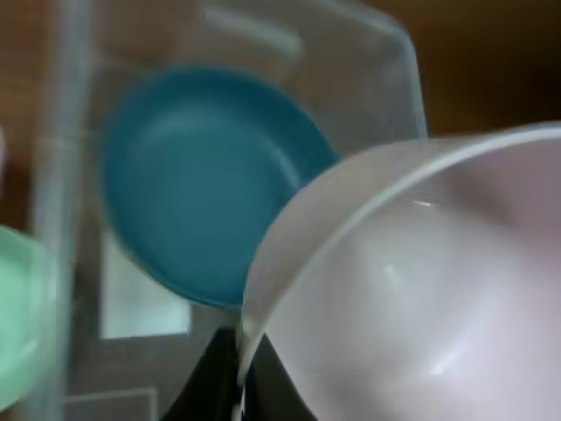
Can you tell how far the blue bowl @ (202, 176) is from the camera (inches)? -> roughly 13.2 in
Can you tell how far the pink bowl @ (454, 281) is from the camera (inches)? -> roughly 5.9 in
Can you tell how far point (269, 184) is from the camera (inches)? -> roughly 14.5 in
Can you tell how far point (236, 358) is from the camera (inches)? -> roughly 3.3 in
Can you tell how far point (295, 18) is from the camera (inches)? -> roughly 11.9 in
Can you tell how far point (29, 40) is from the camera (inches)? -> roughly 12.2 in
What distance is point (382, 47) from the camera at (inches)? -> roughly 13.4 in
